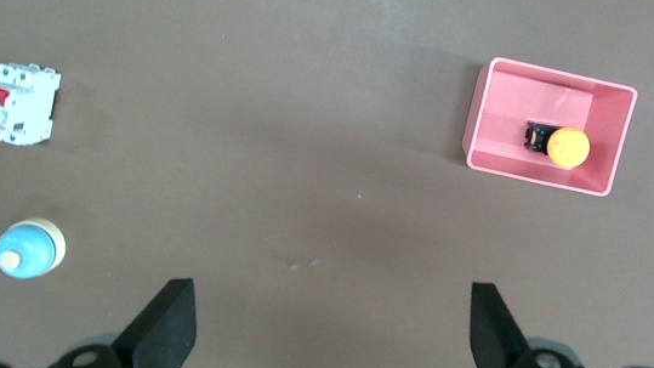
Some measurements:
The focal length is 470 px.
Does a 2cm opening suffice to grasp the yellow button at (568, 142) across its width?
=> Nope
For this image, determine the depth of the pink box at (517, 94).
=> 51.5cm
